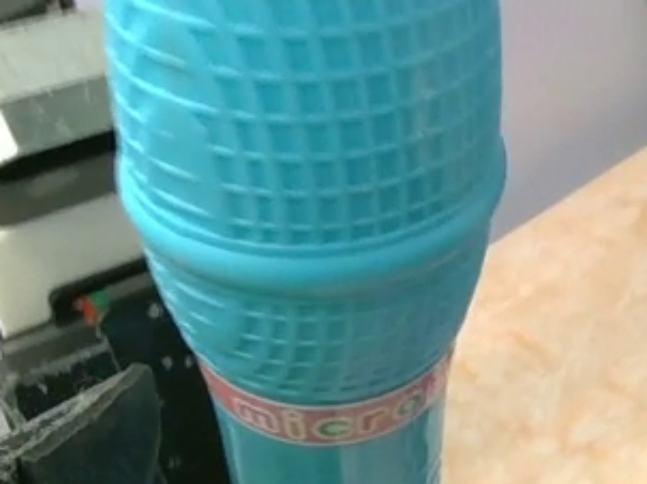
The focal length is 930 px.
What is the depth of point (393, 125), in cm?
9.1
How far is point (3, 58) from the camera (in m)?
0.156
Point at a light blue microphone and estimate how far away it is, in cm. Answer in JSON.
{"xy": [303, 31], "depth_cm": 8.4}
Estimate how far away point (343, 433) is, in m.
0.121
